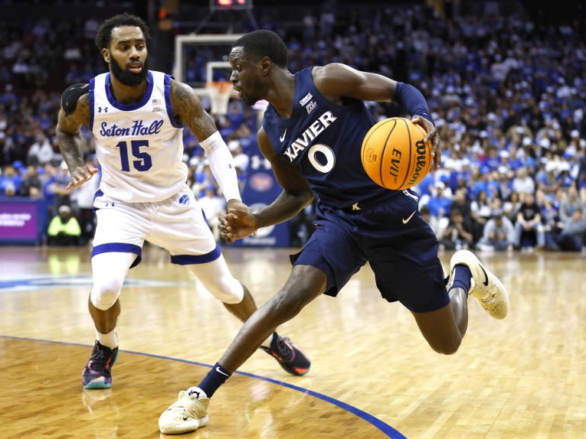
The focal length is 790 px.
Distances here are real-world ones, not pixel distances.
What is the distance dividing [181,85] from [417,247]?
1891 mm

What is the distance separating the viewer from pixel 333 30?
90.8 ft

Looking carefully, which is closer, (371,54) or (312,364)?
(312,364)

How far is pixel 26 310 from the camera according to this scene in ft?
27.2

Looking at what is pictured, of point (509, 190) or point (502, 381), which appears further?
point (509, 190)

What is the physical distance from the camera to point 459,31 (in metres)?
26.3

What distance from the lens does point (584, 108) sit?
21199mm

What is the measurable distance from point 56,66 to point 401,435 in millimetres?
26408

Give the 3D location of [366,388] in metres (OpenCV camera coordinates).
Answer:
(0.46, 1.06, 4.91)

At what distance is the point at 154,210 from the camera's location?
16.3 feet

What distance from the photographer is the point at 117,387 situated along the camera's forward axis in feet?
16.1

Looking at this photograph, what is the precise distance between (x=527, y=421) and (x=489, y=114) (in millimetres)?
17841

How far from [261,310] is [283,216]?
669 mm

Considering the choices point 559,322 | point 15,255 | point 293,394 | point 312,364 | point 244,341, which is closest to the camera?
point 244,341

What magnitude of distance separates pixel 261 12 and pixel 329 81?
24.9 metres

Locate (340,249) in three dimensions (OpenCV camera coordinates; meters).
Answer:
(0.25, 0.16, 4.10)

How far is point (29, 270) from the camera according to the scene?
41.7 feet

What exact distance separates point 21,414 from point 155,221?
1415 mm

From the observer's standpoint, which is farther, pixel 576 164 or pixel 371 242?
pixel 576 164

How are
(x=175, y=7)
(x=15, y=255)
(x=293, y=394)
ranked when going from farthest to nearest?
(x=175, y=7), (x=15, y=255), (x=293, y=394)

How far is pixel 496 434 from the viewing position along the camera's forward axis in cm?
391

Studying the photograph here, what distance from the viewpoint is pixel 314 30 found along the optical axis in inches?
1097

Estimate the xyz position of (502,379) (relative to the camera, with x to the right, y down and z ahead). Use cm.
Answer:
(137, 105, 512)
